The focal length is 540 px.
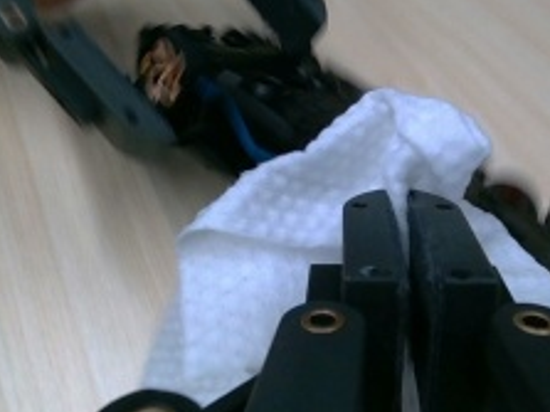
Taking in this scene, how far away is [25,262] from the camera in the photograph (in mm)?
183

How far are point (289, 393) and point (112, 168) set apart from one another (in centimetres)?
16.3

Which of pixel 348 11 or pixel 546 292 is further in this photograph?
pixel 348 11

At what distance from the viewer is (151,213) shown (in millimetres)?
190

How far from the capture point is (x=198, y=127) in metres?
0.176

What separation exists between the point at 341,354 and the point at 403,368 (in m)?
0.017

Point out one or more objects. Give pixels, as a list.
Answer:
- crumpled white paper wipe (331, 233)

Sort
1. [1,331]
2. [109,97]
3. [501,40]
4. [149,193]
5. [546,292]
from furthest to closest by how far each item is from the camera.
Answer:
1. [501,40]
2. [149,193]
3. [1,331]
4. [109,97]
5. [546,292]

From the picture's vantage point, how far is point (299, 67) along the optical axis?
18.2 centimetres

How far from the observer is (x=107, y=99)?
0.464 ft

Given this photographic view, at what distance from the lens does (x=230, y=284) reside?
102mm

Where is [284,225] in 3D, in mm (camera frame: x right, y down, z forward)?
(2, 4, 104)

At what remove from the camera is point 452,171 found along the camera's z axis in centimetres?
10.2

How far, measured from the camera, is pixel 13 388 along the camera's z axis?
0.157 metres

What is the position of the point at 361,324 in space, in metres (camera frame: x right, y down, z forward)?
(0.011, 0.015, 0.067)

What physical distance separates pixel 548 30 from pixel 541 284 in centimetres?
19.3

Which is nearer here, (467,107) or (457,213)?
(457,213)

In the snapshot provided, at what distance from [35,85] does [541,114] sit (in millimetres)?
210
